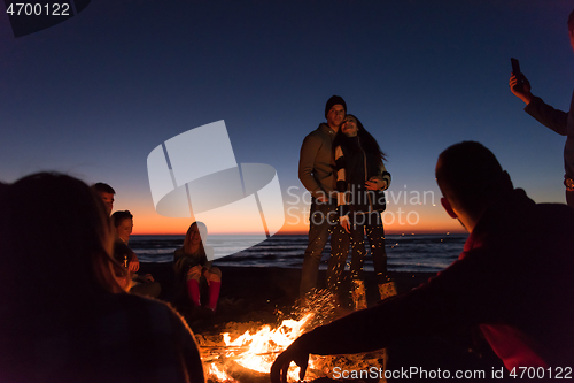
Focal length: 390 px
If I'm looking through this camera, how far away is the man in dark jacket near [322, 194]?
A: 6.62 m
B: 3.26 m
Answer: B
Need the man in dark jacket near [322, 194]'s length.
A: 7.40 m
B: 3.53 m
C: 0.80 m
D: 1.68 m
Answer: D
